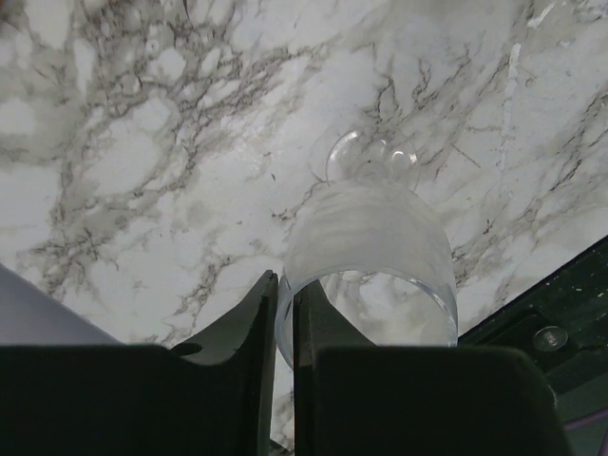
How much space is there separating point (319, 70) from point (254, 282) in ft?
0.665

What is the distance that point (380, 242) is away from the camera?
131 millimetres

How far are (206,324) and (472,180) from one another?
297 mm

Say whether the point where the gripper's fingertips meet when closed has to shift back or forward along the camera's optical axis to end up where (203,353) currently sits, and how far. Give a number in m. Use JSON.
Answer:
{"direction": "back", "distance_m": 0.079}

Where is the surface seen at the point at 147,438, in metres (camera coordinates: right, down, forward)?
(-0.012, 0.016, 0.029)

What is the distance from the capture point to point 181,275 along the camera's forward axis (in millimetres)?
374

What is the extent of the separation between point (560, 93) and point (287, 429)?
30.8cm

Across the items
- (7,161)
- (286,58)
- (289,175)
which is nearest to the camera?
(286,58)

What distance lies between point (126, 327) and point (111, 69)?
268mm

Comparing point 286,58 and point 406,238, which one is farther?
point 286,58

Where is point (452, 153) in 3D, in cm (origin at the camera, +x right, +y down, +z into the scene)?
(11.5, -6.3, 29.4)

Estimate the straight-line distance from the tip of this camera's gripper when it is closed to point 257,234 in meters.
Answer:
0.200

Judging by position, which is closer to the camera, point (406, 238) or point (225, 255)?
point (406, 238)

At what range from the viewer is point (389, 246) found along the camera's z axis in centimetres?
13.1

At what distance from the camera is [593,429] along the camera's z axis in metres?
0.403

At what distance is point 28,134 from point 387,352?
15.72 inches

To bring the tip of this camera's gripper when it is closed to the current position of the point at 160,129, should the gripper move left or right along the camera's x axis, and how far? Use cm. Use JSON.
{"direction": "left", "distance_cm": 11.7}

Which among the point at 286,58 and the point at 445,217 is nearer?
the point at 286,58

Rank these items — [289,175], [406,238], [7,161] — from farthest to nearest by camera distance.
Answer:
[7,161]
[289,175]
[406,238]

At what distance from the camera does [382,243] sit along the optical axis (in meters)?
0.131

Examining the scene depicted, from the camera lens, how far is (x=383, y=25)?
26.1 centimetres

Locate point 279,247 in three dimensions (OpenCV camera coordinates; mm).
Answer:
(-26, 13, 348)

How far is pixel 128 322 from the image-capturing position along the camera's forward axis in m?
0.410

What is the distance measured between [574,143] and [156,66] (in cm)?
32.8

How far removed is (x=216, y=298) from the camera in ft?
1.254

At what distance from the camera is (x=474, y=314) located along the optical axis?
35.8 centimetres

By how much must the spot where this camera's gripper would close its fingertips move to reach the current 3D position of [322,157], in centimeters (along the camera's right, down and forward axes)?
(2.0, -8.1, 15.7)
